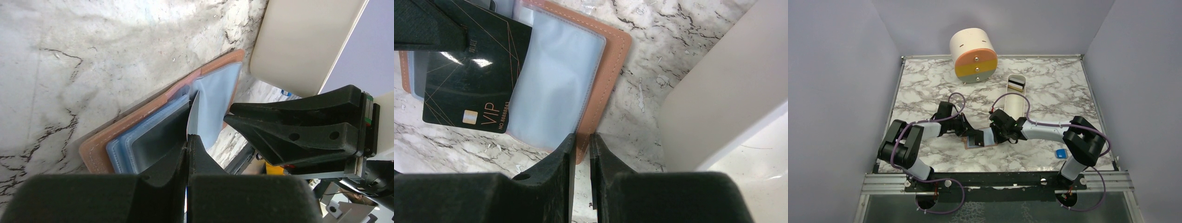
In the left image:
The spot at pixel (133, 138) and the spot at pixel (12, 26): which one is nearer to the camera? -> spot at pixel (12, 26)
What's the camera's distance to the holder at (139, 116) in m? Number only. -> 0.122
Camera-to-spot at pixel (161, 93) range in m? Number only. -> 0.135
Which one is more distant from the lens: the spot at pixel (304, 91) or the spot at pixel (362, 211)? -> spot at pixel (362, 211)
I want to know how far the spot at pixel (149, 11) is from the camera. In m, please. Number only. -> 0.100
